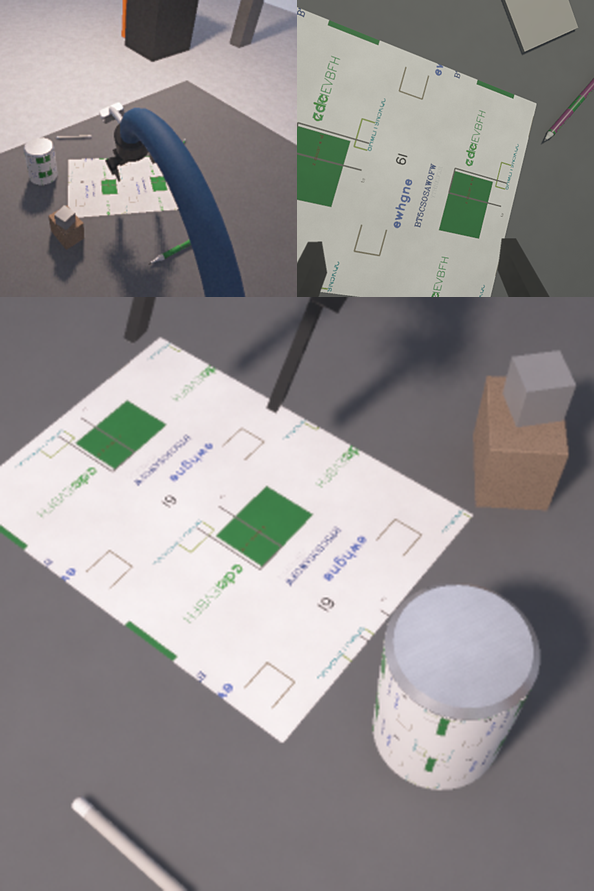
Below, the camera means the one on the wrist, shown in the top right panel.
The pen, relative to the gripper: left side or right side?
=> Right, no doubt.
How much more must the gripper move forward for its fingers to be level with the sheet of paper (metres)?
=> Close to 0.089 meters.
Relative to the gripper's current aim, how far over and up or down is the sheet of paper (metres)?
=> Move the gripper 0.047 meters left and 0.017 meters up.
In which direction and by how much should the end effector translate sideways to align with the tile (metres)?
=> Probably 0.130 meters right.
